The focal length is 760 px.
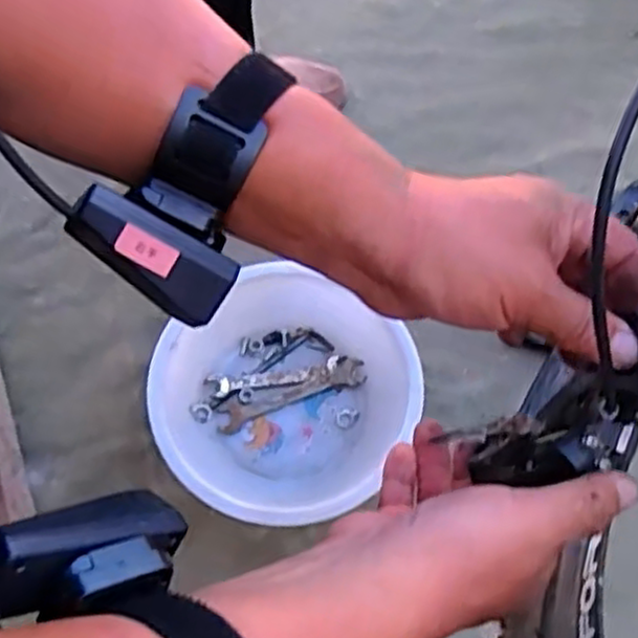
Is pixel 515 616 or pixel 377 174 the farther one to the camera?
pixel 515 616

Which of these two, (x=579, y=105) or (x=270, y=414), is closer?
(x=270, y=414)

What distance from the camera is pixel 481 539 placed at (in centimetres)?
29.2

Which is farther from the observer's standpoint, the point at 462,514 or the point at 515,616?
the point at 515,616

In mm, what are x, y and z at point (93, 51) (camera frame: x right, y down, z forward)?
(-85, -101, 286)

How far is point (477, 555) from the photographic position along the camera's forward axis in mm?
289

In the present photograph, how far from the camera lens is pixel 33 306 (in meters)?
0.81

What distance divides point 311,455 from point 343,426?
0.142 ft

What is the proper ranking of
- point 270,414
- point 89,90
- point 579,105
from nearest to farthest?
point 89,90, point 270,414, point 579,105

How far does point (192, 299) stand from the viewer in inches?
12.48

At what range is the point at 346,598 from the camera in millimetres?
262

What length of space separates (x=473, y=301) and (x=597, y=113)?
753 millimetres

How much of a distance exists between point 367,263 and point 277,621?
144 millimetres

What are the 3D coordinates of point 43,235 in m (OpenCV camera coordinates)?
(-0.299, -0.091, 0.821)

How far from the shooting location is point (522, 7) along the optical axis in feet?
3.24

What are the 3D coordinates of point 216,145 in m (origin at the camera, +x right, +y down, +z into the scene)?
(-0.040, -0.068, 0.296)

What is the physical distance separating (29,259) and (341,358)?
1.156ft

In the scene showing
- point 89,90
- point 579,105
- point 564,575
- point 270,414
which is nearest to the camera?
point 89,90

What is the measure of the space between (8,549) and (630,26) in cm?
98.4

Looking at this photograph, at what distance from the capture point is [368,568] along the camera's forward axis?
276 millimetres

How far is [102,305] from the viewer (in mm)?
808

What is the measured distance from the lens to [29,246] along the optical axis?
0.82 metres

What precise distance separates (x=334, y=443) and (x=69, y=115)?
52.5cm
